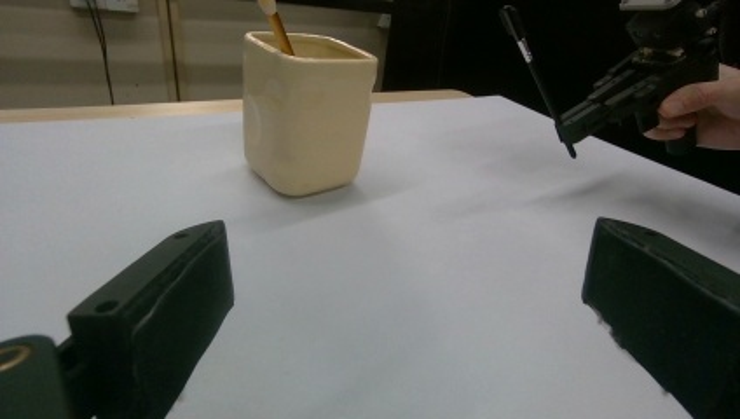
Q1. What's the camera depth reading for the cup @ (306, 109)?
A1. about 0.261 metres

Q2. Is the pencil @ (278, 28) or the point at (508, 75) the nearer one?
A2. the pencil @ (278, 28)

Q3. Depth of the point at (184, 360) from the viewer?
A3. about 0.071 metres

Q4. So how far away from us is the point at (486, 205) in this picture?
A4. about 0.353 metres

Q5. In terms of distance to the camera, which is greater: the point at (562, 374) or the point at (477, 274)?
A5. the point at (477, 274)

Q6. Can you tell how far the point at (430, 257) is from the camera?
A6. about 0.273 metres

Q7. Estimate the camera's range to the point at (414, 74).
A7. about 1.526 metres

